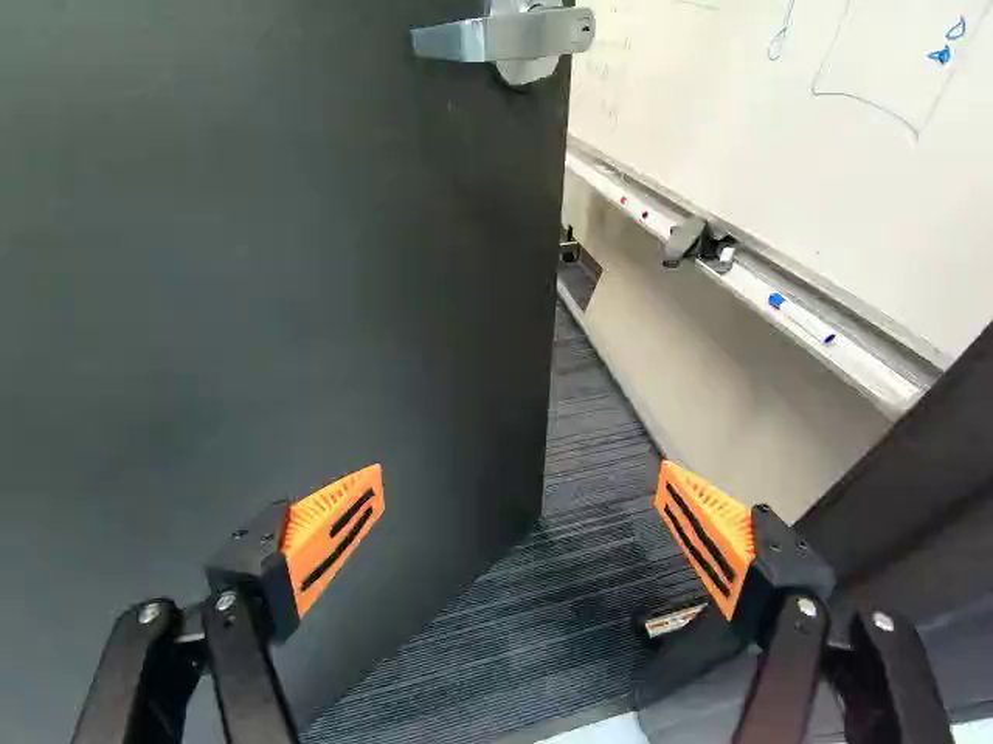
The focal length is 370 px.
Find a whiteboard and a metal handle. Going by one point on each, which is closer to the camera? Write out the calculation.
Whiteboard: at (826, 124), depth ≈ 49.7 cm
Metal handle: at (522, 37), depth ≈ 25.5 cm
Comparison: 25.5 < 49.7
Answer: metal handle
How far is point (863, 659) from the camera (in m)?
0.095
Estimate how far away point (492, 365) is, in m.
0.530
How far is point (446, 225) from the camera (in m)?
0.366
